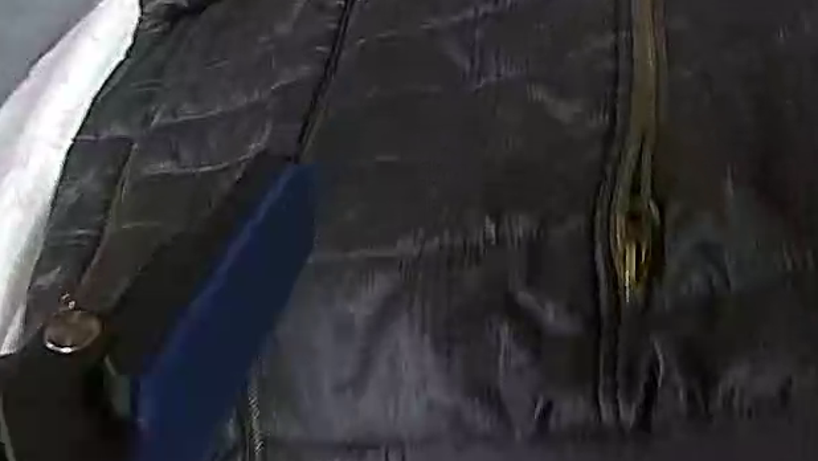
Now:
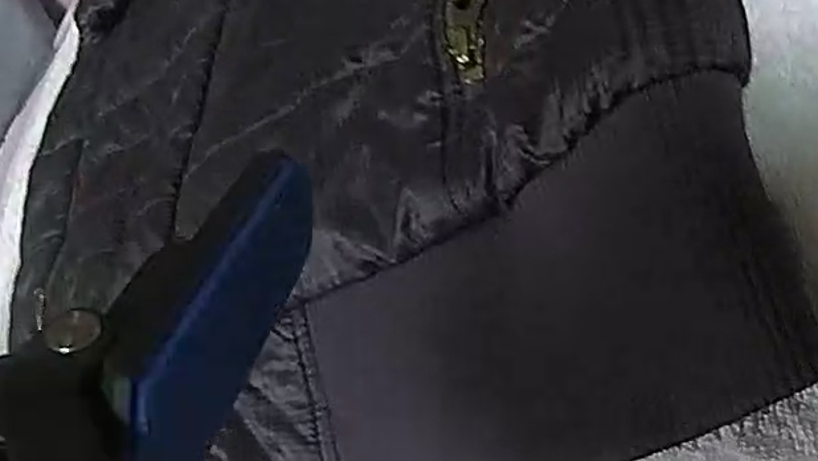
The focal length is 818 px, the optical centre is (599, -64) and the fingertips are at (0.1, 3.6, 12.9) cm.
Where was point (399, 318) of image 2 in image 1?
out of view
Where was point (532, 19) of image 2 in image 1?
[716, 269]
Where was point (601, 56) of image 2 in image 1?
[792, 346]
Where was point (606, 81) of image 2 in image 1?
[797, 377]
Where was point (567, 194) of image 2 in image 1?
[724, 450]
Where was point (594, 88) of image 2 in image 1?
[786, 378]
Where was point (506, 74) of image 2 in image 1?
[677, 314]
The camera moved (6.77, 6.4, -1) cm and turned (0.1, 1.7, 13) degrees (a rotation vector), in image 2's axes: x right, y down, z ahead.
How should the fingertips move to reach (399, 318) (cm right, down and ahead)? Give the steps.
Match in image 1: out of view, so can't triangulate
Estimated depth ≈ 22.1 cm
Right of the camera ≈ -6.0 cm
Down from the camera ≈ 11.4 cm
Offset = (right, down, depth) − fingertips = (-6.0, 11.4, 22.1) − (0.1, 3.6, 12.9) = (-6.1, 7.8, 9.2) cm
Between the fingers? no
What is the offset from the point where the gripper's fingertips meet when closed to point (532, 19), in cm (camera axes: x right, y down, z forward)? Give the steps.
Match in image 1: (716, 269)
Lens distortion: significant, but it mostly cancels in the depth
With the camera's turn undone = (716, 269) rotated by (-0.1, -1.7, -13) degrees = (763, 237)
Parallax in x = 763 − 532 = 231 px
Pixels from centre = 763 − 599 = 164 px
Depth = (focal length × move right − pixels from centre × move ahead) ÷ parallax = (818 × 6.77 − 164 × (-1)) ÷ 231 = (5537.86 − (-164)) ÷ 231 = 5701.86 ÷ 231 = 24.7 cm
Right of the camera = (x − centre x) × depth ÷ focal length = (532 − 599) × 24.7 ÷ 818 = -2.0 cm
Down from the camera = (y − centre y) × depth ÷ focal length = (19 − (-64)) × 24.7 ÷ 818 = 2.5 cm
Offset = (right, down, depth) − fingertips = (-2.0, 2.5, 24.7) − (0.1, 3.6, 12.9) = (-2.1, -1.1, 11.8) cm
Between the fingers? no
